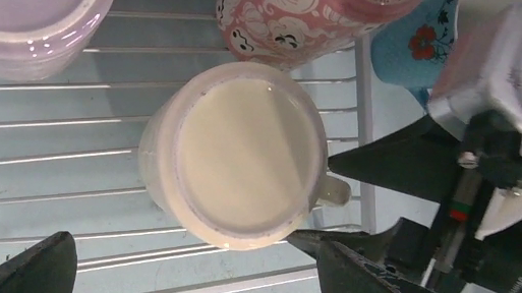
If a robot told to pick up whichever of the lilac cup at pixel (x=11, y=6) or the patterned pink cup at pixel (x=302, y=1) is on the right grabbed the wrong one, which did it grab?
The lilac cup.
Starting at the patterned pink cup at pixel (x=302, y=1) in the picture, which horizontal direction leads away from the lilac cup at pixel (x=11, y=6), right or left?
Right.
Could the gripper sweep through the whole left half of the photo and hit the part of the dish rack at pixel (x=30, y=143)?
Yes.
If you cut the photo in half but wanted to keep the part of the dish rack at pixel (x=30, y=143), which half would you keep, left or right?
Left.
